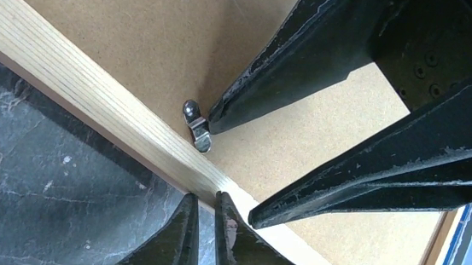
> Check the distance from my fingertips to the small metal clip near <197, 123>. Write numbers in words.
Three centimetres
> Tell me if the tool tip is pointed at the hardboard near <172, 12> with no more than 2 centimetres of miss.
No
> If the hand keeps moving straight where it points, how far until the fingertips are level with the hardboard near <172, 12>? Write numbers in words.
Four centimetres
